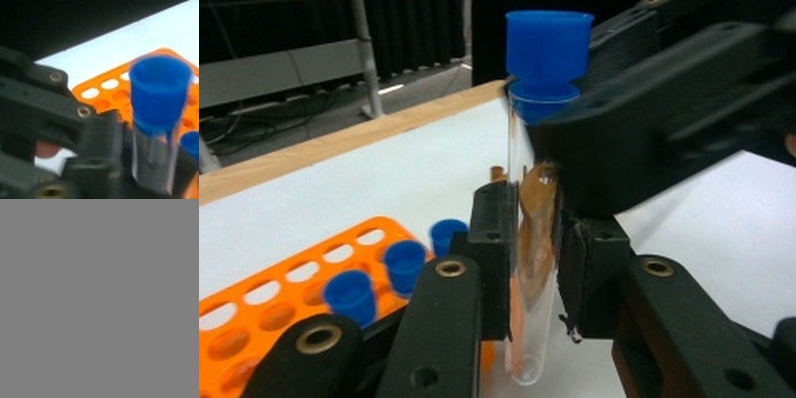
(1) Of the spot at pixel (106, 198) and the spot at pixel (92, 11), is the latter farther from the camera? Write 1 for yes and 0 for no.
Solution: 1
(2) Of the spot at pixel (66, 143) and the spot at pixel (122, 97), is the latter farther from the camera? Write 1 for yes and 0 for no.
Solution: 1
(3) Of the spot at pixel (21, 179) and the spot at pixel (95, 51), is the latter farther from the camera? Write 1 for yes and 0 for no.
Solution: 1
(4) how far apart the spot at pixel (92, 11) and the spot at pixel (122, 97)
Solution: 890 millimetres
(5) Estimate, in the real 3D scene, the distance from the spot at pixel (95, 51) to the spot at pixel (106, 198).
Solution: 422 millimetres
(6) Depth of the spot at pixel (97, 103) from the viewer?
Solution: 327 millimetres
